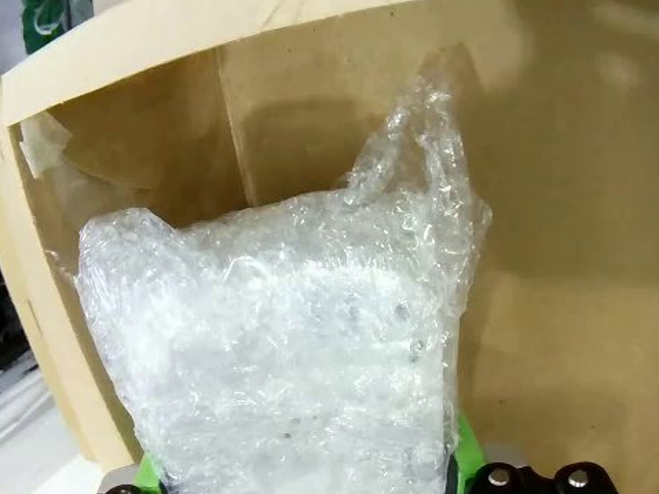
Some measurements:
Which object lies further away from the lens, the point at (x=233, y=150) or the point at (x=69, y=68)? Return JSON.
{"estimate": "point at (x=233, y=150)"}
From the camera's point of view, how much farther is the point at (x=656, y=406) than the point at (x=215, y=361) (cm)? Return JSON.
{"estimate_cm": 4.5}
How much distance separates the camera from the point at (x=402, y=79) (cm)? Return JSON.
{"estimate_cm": 14.3}
